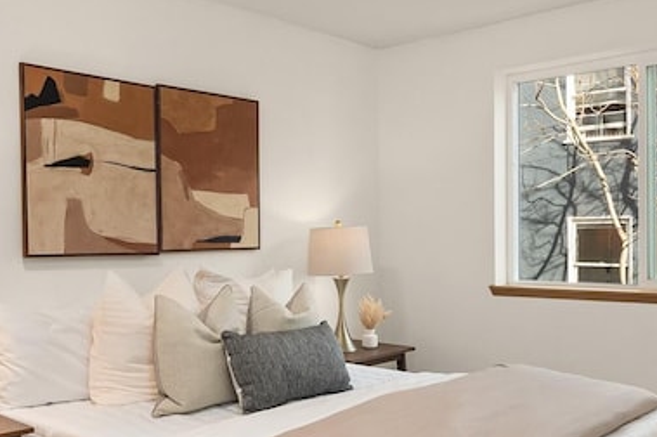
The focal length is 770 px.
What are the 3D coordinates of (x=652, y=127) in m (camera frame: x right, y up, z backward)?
(1.73, 0.48, -4.13)

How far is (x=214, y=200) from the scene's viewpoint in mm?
3990

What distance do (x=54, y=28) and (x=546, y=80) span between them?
2.74 meters

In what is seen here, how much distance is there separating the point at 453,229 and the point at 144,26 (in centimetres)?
217

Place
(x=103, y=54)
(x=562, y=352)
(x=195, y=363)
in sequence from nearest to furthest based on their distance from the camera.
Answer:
(x=195, y=363)
(x=103, y=54)
(x=562, y=352)

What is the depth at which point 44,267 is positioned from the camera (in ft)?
10.8

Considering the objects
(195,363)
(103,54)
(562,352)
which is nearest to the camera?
(195,363)

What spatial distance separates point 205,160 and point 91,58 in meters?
0.75

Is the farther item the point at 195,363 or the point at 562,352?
the point at 562,352

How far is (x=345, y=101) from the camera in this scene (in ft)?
16.1

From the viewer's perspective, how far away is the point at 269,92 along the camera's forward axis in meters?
4.38

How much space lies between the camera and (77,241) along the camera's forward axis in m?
3.38

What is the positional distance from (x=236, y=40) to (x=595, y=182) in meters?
2.15

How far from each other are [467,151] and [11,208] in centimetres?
266

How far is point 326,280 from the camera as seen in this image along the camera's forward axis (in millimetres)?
4685

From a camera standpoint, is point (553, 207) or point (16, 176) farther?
point (553, 207)

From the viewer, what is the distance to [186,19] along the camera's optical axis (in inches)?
155

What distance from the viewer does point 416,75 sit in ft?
16.3

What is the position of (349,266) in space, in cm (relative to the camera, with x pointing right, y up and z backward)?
(12, -27, -427)

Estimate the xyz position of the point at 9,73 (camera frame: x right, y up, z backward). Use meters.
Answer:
(-1.32, 0.60, -3.23)

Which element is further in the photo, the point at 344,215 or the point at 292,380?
the point at 344,215

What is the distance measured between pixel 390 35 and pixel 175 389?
2.81 m

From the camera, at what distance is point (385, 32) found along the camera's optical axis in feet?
15.5
